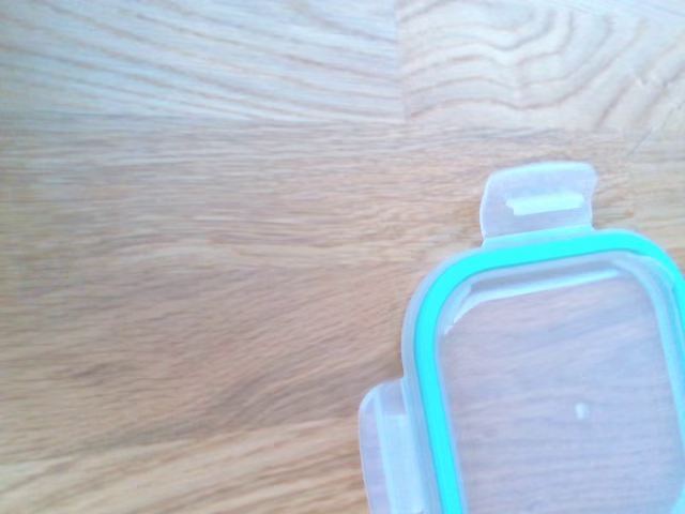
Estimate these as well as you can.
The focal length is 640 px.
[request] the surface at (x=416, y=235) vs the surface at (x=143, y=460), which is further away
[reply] The surface at (x=416, y=235)
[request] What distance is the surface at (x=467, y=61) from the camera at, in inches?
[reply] 9.8 inches
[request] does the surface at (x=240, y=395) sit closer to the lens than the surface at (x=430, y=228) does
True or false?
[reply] True
